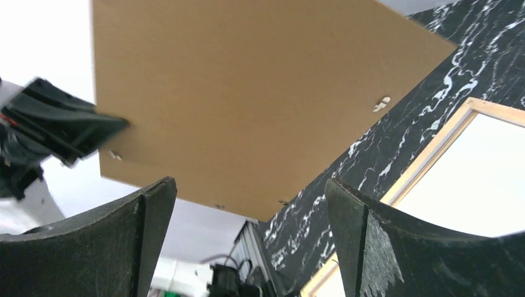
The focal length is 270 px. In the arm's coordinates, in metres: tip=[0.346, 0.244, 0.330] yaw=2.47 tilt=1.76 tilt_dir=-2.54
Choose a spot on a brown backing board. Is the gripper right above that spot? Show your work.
Brown backing board: at (245, 83)
Where the gripper would land: below the picture
Offset right in the picture ~ 0.006 m
Offset up in the picture ~ 0.152 m
Picture right, in the arm's axes = (cos(yaw), sin(yaw)) = (cos(2.47), sin(2.47)) = (-0.783, 0.622)
Picture up, in the arm's axes = (-sin(yaw), cos(yaw)) = (-0.622, -0.783)
Move = offset right * picture right + offset up * picture up = 0.006 * (-0.783, 0.622) + 0.152 * (-0.622, -0.783) = (-0.099, -0.115) m
Target = tip + move = (0.346, 0.244) + (-0.099, -0.115) = (0.247, 0.129) m
Length of the move = sqrt((-0.099)**2 + (-0.115)**2) = 0.152 m
Lined up (within 0.02 m)? 0.152 >= 0.02, so no
